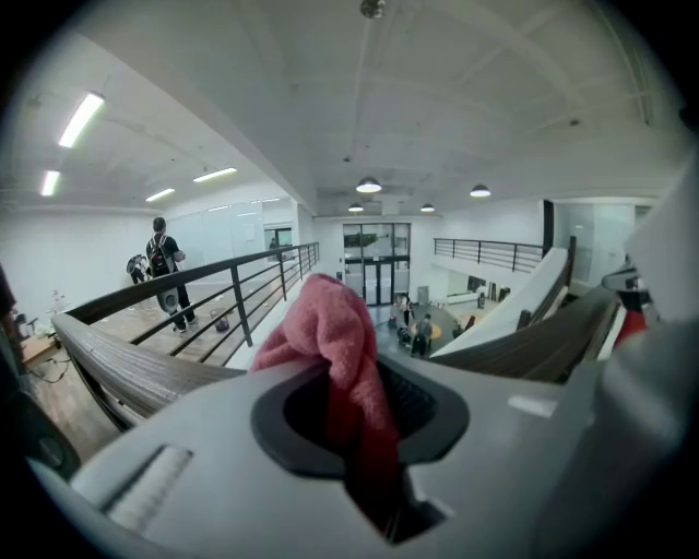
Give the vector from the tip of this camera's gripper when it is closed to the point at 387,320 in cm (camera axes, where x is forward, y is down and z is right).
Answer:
(695.4, 221.0, 164.7)

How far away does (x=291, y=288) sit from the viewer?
314.9cm

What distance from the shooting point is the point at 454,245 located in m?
6.25

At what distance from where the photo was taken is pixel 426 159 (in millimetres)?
4099

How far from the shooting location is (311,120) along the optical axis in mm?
2576

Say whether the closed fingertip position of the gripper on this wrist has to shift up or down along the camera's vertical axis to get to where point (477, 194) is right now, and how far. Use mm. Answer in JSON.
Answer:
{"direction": "up", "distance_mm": 2000}

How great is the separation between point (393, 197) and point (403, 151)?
1891 millimetres

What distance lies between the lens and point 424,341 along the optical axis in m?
4.34

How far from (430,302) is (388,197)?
20.085ft

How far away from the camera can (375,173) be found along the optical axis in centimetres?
509.2

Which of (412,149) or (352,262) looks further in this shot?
(352,262)

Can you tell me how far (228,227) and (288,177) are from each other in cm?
292.9

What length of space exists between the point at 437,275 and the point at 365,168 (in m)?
6.52

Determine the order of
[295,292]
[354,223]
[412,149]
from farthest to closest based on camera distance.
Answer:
[354,223] > [412,149] > [295,292]

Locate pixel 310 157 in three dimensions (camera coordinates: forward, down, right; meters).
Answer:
(3.966, -3.132, -1.100)

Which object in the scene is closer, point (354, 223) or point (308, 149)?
point (308, 149)

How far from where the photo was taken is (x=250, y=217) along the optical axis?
4055mm

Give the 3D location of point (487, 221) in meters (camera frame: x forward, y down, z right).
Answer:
(4.456, -1.661, 4.644)

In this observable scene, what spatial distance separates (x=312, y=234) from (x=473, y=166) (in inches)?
254.32

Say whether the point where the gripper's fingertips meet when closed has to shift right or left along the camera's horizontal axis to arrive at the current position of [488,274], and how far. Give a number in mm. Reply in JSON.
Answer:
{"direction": "right", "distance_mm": 4567}

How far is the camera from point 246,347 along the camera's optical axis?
4.455ft

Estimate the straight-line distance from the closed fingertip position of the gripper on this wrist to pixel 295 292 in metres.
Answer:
3.11

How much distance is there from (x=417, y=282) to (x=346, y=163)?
21.595ft

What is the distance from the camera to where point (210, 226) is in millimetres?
3929

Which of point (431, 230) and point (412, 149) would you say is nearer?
point (412, 149)

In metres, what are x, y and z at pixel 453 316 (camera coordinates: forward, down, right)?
(6.855, 2.185, 4.904)

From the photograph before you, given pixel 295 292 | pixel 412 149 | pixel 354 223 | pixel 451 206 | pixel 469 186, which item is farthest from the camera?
pixel 354 223
